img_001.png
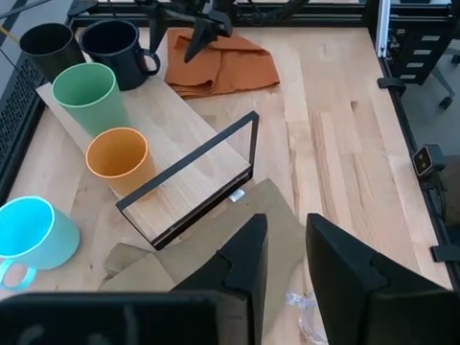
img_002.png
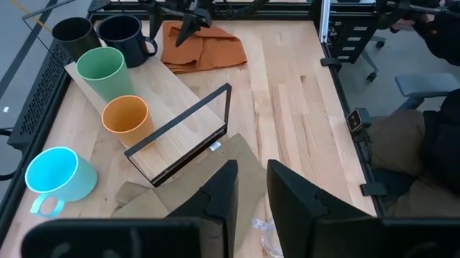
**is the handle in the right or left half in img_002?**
Left

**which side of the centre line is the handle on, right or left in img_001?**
Left

